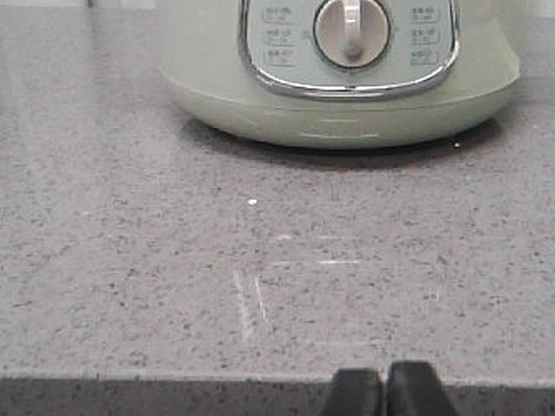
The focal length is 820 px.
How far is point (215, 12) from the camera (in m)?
0.458
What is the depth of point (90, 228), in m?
0.410
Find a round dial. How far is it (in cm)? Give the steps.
Pixel: (350, 19)
Opposite edges: (317, 46), (384, 12)
Apparent size = √((384 − 317)² + (46 − 12)²) = 75 px
Real size ≈ 4.0 cm
Depth = focal length × real size / apparent size = 820 × 4.0 / 75 = 43.7 cm
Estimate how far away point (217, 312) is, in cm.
34.4
